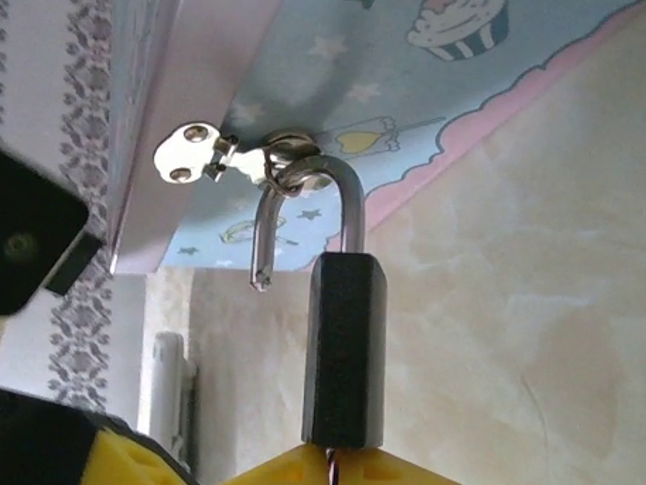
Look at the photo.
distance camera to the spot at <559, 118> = 10.9 cm.
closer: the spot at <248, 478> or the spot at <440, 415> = The spot at <248, 478>.
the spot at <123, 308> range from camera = 73.9 cm.
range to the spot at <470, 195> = 13.2 cm.
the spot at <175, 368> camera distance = 38.8 cm.
